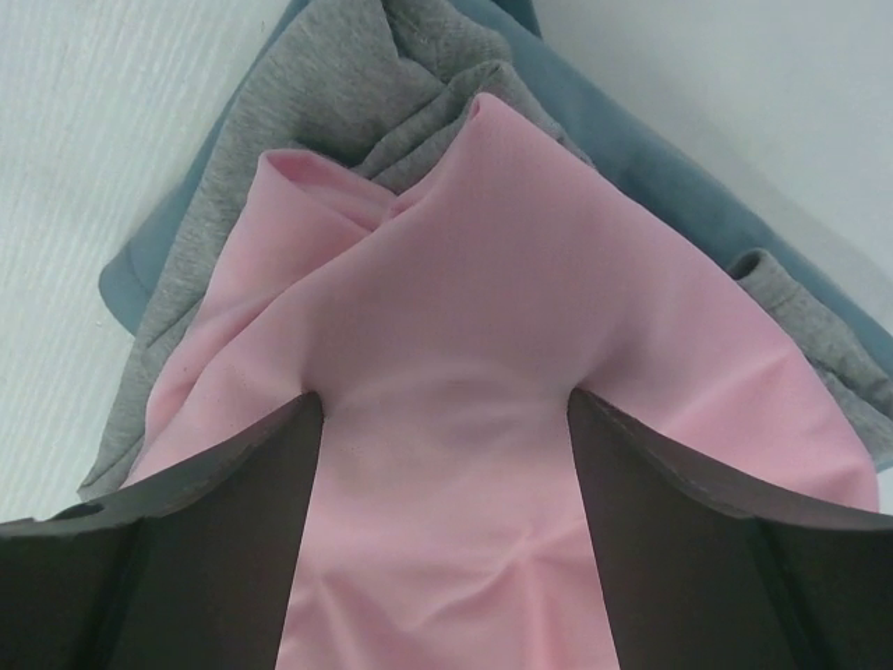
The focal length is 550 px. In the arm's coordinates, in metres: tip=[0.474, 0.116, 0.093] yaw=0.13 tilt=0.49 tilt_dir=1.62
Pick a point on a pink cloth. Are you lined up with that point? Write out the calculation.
Pink cloth: at (444, 310)
Where the gripper would land: (442, 403)
Offset right in the image ~ 0.001 m
Offset up in the image ~ 0.029 m
Image right, in the arm's axes = (cos(yaw), sin(yaw)) = (cos(0.13), sin(0.13)) = (0.992, 0.130)
Image up, in the arm's axes = (-sin(yaw), cos(yaw)) = (-0.130, 0.992)
Move = offset right * image right + offset up * image up = 0.001 * (0.992, 0.130) + 0.029 * (-0.130, 0.992) = (-0.003, 0.029) m
New position = tip + move = (0.474, 0.116) + (-0.003, 0.029) = (0.471, 0.145) m
Length of the move = sqrt((-0.003)**2 + 0.029**2) = 0.029 m
Lined up (within 0.02 m)? 0.029 >= 0.02, so no
